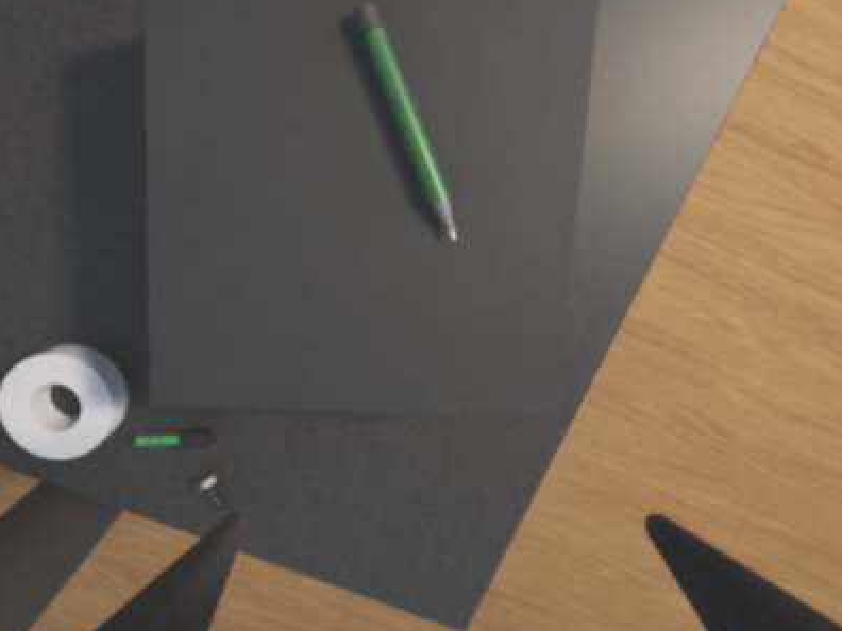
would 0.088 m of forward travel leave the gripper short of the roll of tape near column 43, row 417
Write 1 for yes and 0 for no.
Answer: 1
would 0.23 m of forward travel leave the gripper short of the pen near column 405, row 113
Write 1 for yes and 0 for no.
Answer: 0
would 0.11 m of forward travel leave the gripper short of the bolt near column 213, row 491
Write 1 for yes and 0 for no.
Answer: 1
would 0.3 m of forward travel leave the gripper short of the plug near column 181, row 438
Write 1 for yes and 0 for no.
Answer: 0
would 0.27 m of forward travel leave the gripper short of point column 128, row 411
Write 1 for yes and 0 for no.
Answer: 0
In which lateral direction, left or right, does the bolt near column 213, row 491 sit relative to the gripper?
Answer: Left, no doubt.
